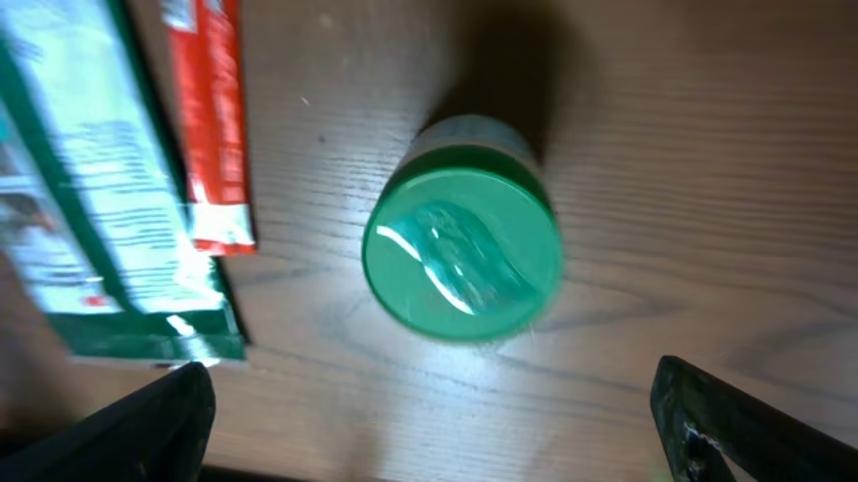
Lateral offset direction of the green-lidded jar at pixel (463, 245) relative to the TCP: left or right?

right

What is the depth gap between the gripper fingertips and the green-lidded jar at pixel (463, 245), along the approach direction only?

about 2.0 inches

